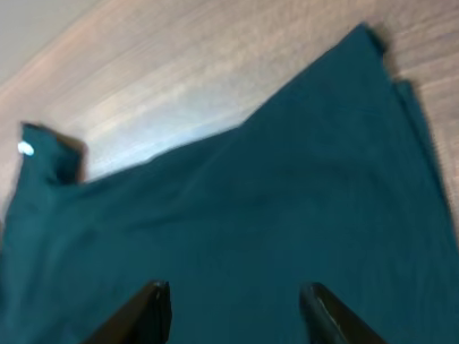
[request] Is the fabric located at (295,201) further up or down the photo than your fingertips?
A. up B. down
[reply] A.
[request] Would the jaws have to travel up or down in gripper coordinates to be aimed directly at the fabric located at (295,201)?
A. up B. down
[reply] B.
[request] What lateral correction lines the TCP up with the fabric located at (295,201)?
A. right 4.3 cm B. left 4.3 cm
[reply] A.
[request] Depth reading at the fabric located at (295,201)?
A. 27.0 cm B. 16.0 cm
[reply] A.
